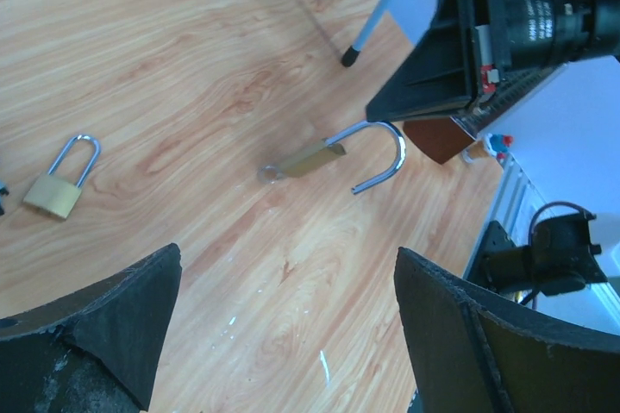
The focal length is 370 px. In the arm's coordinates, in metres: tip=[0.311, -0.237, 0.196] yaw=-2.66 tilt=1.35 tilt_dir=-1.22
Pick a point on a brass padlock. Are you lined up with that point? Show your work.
Brass padlock: pixel (53, 193)
Spot straight below the gripper: (168, 313)
Offset right in the image ≈ -0.097 m
Offset up in the image ≈ 0.073 m
Image right, in the arm's axes = (cos(yaw), sin(yaw)) = (cos(-2.66), sin(-2.66)) = (-0.886, -0.463)
Image up, in the arm's axes = (-sin(yaw), cos(yaw)) = (0.463, -0.886)
Move = offset right × image right + offset up × image up = -0.097 × (-0.886, -0.463) + 0.073 × (0.463, -0.886) = (0.120, -0.020) m
Target = tip + move = (0.311, -0.237) + (0.120, -0.020) = (0.431, -0.257) m
Distance to move = √(0.120² + (-0.020)²) = 0.122 m
Lined up (within 0.02 m)? 0.122 ≥ 0.02, so no
